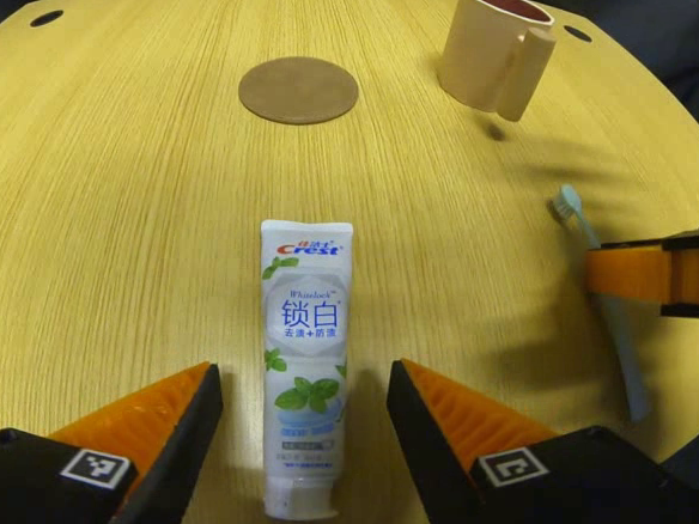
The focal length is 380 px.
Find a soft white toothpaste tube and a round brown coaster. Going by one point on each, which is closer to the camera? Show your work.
Soft white toothpaste tube: at (305, 475), depth ≈ 10.6 cm
Round brown coaster: at (295, 89), depth ≈ 24.5 cm
Comparison: 10.6 < 24.5
Closer: soft white toothpaste tube
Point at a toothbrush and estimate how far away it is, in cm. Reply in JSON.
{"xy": [566, 202], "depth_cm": 19.1}
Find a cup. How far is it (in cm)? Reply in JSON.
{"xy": [497, 53], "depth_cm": 20.9}
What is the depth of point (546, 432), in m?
0.075
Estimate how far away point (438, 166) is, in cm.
21.4
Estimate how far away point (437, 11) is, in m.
0.360
